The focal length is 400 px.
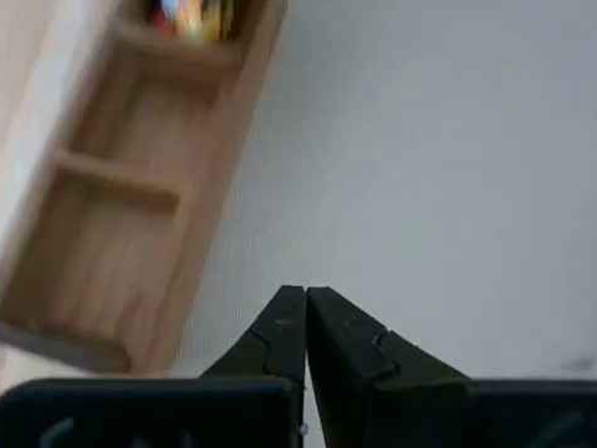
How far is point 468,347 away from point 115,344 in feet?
0.59

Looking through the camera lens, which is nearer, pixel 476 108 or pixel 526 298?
pixel 526 298

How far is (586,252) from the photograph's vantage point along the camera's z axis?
225 millimetres

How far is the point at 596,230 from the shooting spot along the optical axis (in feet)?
0.75

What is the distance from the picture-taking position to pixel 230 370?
59 millimetres

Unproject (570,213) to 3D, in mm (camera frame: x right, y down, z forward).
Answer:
(148, -6, 231)

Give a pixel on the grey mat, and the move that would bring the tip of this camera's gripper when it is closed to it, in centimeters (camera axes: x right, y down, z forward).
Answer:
(362,224), offset (3.3, -1.9, 11.5)

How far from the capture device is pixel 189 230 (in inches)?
7.08

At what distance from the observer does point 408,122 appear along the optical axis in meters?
0.24

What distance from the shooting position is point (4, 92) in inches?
9.43

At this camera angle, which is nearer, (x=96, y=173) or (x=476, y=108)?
(x=96, y=173)

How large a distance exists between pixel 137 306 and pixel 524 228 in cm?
21.2

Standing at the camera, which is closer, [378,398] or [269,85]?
[378,398]

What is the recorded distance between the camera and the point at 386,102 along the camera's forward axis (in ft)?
0.81

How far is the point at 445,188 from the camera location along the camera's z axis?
0.23 meters

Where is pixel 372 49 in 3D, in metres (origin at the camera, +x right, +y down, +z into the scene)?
(0.046, -0.110, 0.257)

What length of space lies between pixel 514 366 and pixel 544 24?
21.2 cm

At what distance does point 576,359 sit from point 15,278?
271mm
